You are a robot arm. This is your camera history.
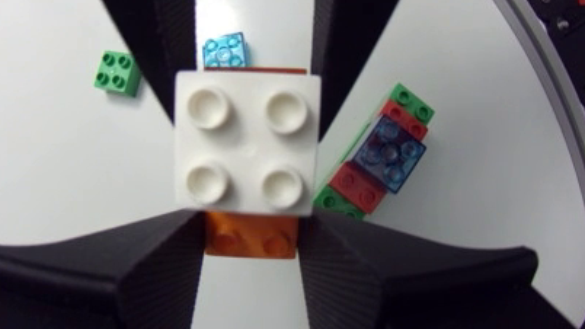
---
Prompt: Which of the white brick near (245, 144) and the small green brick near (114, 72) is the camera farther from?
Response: small green brick

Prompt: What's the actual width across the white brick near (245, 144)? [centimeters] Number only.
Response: 3.1

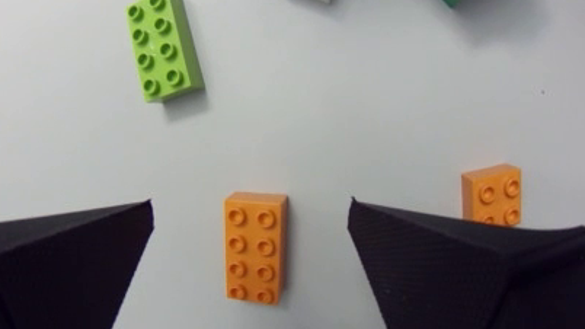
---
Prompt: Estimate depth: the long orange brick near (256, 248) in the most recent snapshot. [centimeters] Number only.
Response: 16.6

